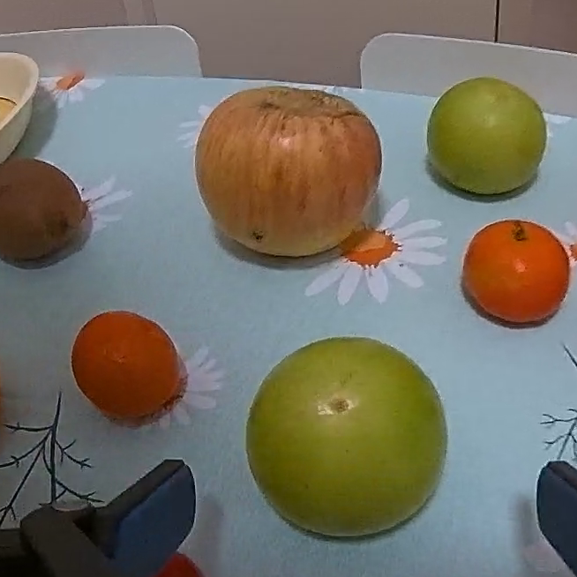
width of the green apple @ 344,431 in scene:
2.0 inches.
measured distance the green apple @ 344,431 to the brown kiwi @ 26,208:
7.4 inches.
